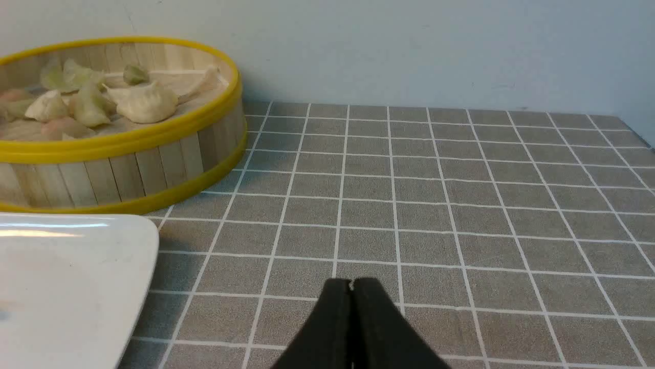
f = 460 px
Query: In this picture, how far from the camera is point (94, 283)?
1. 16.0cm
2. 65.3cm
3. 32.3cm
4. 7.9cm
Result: 3
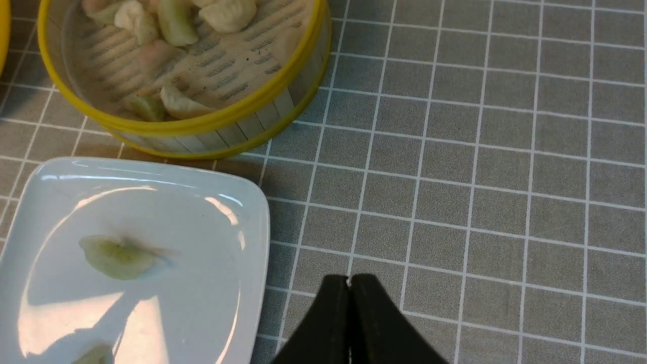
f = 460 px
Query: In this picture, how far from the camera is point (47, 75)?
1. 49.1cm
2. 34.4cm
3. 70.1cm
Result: 1
